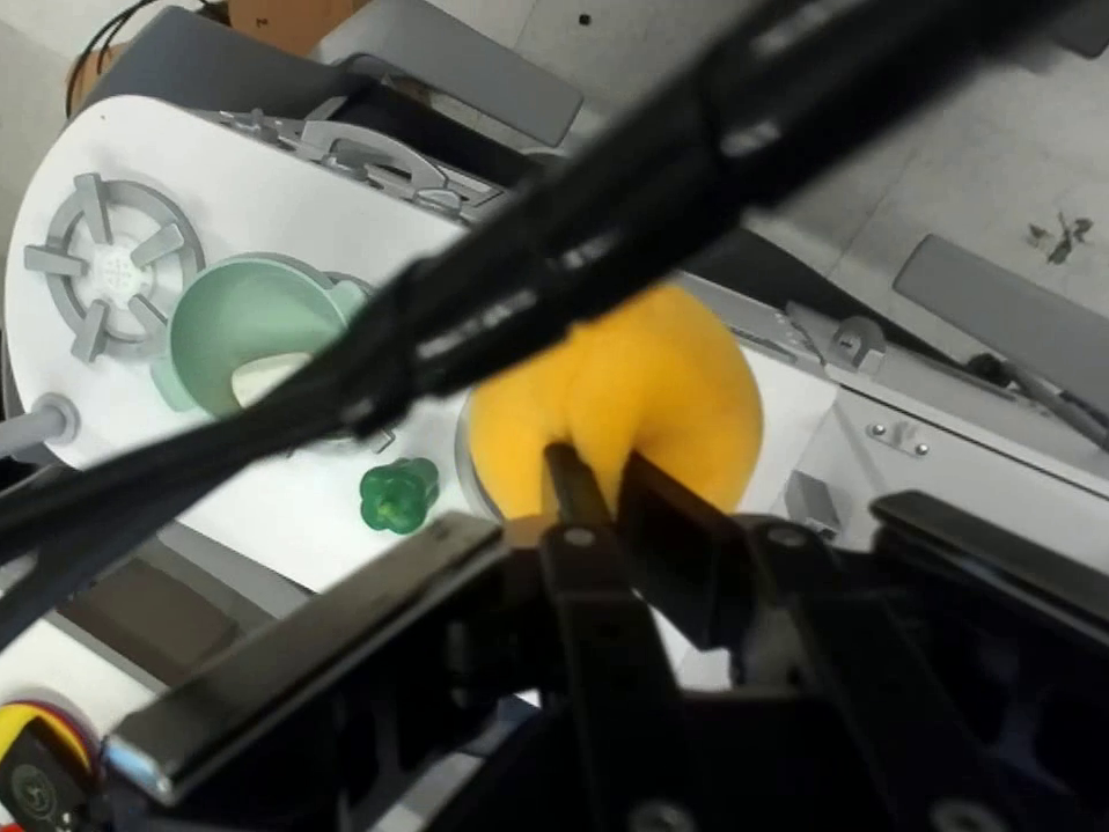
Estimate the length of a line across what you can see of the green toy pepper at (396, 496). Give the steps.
Actual size ≈ 5.0 cm
Edge pixels: (360, 496), (437, 496)
Apparent size = 437 - 360 = 77 px
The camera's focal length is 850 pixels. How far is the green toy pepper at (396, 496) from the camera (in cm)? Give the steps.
Distance from the camera = focal length × actual size / apparent size = 850 × 5.0 / 77 = 55.2 cm
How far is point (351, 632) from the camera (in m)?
0.104
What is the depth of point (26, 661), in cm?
108.1
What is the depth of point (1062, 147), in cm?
120.6
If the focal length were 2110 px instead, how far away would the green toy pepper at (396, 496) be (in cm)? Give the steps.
Distance from the camera = focal length × actual size / apparent size = 2110 × 5.0 / 77 = 137.0 cm
